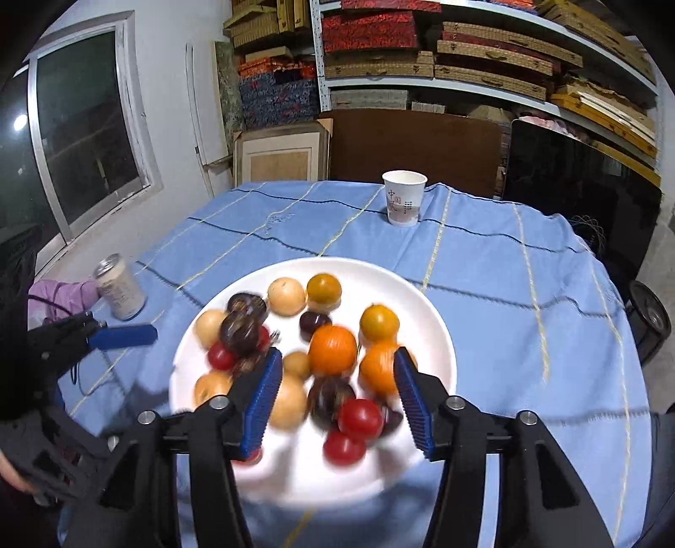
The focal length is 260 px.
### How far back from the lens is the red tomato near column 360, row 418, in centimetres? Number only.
14.7

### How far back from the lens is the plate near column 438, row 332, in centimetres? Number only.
21.9

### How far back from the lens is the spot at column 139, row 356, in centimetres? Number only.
24.9

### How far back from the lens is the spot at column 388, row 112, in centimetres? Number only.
100.8

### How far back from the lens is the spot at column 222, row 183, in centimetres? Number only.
144.2

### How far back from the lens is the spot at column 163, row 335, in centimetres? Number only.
27.3

